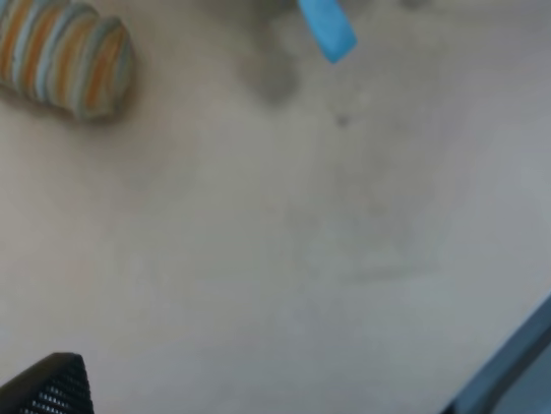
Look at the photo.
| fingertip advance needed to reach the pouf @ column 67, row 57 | 10.5 inches |
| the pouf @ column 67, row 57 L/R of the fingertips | left |
